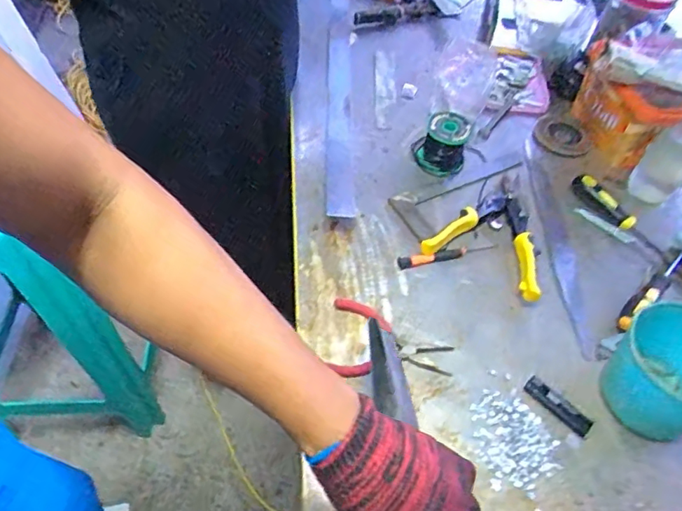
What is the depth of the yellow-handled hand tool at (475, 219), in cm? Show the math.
Opposite edges: (464, 207), (536, 301)
Actual size parallel to the image plane ≈ 16.7 cm
Size in pixels = √((536 - 464)² + (301 - 207)²) = 118 px
Focal length ≈ 530 px
Distance = focal length × actual size / size in pixels = 530 × 16.7 / 118 = 75.0 cm
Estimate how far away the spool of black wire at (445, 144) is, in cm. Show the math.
Opposite edges: (456, 113), (430, 174)
Actual size parallel to the image plane ≈ 10.2 cm
Size in pixels = √((456 - 430)² + (174 - 113)²) = 66 px
Distance = focal length × actual size / size in pixels = 530 × 10.2 / 66 = 81.9 cm
